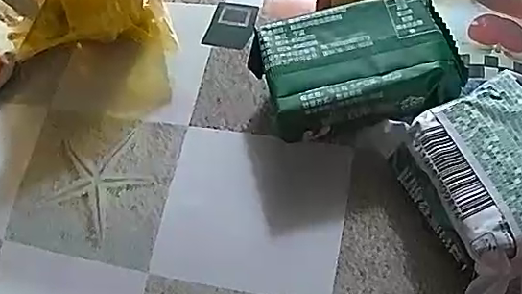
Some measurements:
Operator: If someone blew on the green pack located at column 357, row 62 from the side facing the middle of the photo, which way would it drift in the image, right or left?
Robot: right
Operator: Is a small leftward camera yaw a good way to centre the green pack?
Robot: no
